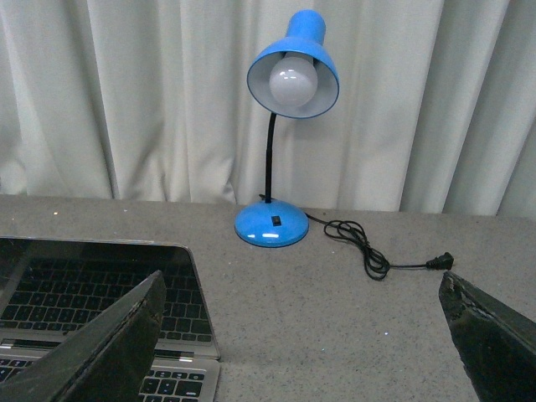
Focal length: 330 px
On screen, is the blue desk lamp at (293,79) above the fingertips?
Yes.

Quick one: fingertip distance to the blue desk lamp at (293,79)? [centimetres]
33.5 centimetres.

